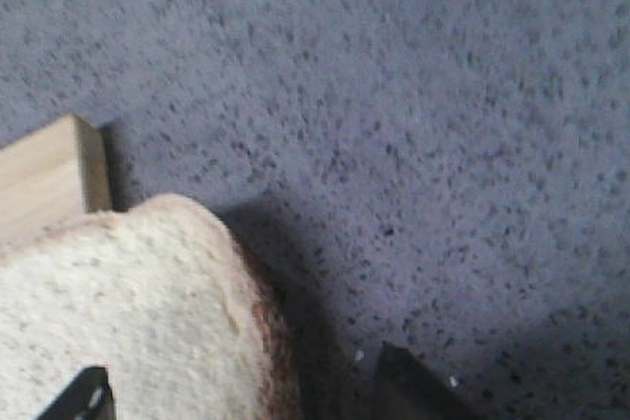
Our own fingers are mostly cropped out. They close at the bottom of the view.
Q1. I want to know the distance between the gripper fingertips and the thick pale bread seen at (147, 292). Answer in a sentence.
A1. Measured at the fingertips, my distance to the thick pale bread is 72 mm.

